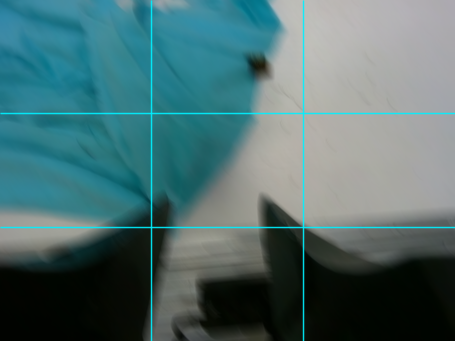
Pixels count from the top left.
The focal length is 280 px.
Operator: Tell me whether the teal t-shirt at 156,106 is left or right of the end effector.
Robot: left
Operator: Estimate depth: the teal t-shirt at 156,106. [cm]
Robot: 21cm
